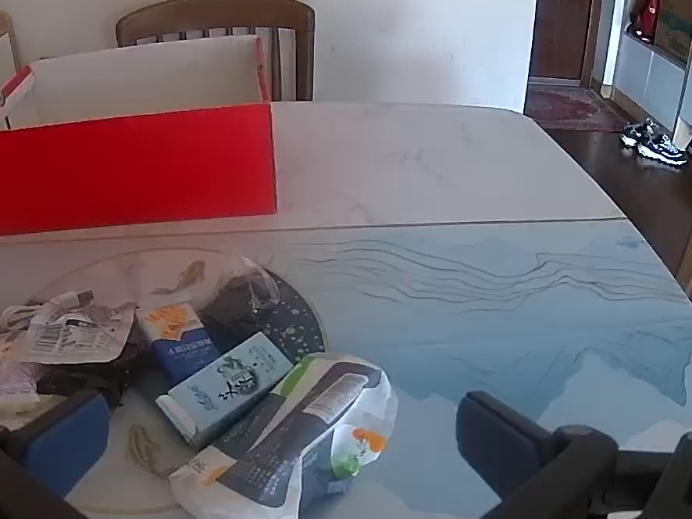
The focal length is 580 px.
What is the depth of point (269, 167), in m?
0.493
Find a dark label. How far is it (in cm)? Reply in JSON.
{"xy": [291, 446], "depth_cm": 24.9}
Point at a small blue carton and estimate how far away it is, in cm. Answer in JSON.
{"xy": [233, 388], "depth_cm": 31.9}
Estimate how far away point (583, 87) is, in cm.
285.8
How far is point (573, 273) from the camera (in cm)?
44.1
